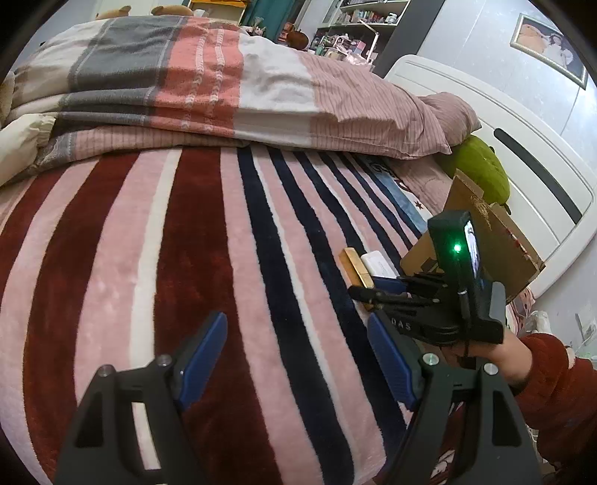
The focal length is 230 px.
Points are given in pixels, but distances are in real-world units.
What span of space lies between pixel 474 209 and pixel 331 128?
36.0 centimetres

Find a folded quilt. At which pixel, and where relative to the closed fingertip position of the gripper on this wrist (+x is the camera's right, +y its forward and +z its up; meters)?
[187, 86], offset (-0.194, 0.161, 0.329)

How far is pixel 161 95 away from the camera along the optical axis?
0.269 m

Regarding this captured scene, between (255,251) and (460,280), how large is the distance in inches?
8.14

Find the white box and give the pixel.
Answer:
[379, 261]

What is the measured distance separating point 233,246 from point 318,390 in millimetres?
171

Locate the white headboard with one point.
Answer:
(522, 157)

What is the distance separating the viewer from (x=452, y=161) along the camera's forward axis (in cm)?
63.9

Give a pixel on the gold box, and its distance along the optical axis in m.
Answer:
(355, 261), 0.292 m

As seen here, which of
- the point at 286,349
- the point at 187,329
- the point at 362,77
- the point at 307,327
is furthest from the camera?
the point at 362,77

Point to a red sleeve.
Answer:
(552, 381)

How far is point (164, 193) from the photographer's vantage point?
0.260 metres

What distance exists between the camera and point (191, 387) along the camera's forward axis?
68 millimetres

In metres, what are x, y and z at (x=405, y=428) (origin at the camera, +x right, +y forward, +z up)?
(0.112, 0.164, -0.183)

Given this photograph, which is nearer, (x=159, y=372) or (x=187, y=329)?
(x=159, y=372)

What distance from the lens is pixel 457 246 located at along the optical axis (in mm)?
142

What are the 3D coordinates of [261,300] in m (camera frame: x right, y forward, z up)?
(-0.034, 0.214, -0.046)

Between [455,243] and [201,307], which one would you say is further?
[201,307]

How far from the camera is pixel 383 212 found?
0.442m

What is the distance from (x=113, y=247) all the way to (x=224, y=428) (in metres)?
0.200

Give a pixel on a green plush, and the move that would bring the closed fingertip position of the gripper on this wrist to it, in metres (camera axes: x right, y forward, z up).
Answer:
(481,172), offset (0.641, 0.433, 0.313)

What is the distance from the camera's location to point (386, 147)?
1.730 feet

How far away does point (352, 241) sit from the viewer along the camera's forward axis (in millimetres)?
334
